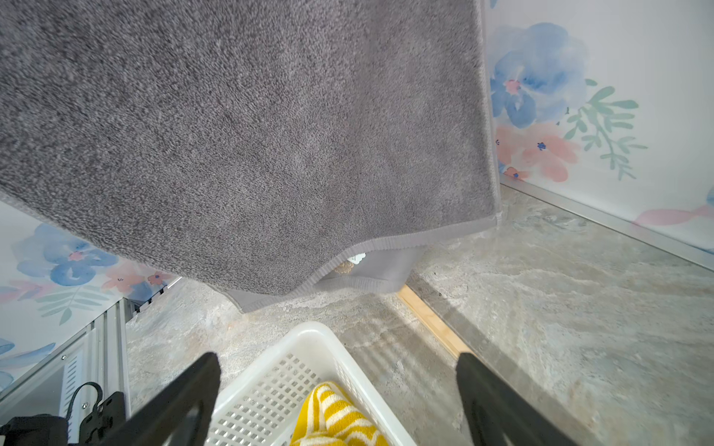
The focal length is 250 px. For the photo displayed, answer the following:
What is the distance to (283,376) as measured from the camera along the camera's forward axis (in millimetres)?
295

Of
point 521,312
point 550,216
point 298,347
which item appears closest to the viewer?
point 298,347

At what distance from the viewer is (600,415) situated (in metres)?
0.26

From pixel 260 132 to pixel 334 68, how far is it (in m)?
0.07

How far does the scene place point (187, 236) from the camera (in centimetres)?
17.7

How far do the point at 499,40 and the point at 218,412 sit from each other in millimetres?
564

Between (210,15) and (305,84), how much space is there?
60 mm

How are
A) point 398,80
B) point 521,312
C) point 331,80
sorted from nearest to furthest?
point 331,80
point 398,80
point 521,312

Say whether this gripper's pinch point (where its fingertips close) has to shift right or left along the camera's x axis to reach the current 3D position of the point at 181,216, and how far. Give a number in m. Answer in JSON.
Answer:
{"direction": "left", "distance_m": 0.108}

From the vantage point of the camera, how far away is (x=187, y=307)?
50.1 centimetres

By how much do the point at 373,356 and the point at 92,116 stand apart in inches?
13.97

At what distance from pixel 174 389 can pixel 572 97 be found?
481mm

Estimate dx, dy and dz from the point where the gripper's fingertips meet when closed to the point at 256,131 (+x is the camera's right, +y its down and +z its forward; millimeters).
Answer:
(-58, -108, 73)

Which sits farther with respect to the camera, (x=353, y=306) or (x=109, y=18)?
(x=353, y=306)

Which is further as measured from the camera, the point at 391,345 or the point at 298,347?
the point at 391,345

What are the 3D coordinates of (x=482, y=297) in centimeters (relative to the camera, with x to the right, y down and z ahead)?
(19.8, 9.7, 34.9)

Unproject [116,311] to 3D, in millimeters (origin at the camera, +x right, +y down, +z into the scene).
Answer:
(-497, 182, 551)

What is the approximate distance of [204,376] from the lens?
79mm

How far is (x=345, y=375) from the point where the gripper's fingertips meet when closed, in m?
0.20

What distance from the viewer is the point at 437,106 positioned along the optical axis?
22.8cm

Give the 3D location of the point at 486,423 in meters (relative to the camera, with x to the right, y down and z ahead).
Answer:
(0.048, 0.062, 0.083)

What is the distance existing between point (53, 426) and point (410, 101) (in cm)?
54.3

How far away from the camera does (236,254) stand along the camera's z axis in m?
0.21

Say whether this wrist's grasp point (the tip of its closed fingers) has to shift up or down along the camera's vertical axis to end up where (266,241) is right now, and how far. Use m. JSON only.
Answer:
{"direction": "up", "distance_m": 0.036}

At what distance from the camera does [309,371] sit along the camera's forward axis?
313 millimetres

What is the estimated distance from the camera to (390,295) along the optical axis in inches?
15.29
